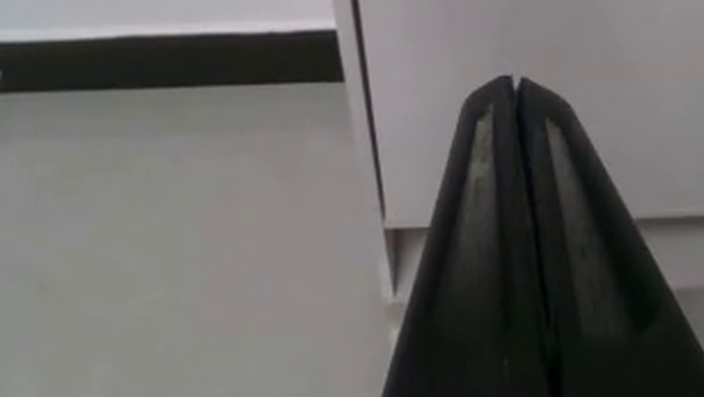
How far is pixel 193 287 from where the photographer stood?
0.547 meters

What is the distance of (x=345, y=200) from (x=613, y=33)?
0.303 m

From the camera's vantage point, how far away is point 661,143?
1.186 ft

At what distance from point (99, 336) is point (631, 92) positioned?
0.387 meters

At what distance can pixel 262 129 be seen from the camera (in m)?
0.607

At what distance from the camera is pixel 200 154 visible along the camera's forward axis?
0.601 m

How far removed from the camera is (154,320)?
0.538 m

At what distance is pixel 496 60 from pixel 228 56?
33.3 centimetres

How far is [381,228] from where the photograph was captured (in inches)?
17.11

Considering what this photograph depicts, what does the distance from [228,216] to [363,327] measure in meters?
0.133

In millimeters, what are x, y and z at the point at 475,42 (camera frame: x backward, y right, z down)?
(-306, 51, -65)

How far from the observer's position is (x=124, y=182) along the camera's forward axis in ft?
1.951

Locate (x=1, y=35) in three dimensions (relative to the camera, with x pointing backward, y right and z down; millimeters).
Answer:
(-599, -266, -126)

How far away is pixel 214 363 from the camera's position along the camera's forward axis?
519mm

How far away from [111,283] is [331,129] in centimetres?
19.4

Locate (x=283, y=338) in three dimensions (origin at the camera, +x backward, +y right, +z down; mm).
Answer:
(-523, -45, 93)

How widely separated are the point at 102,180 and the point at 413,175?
30.4 centimetres

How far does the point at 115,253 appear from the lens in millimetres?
566
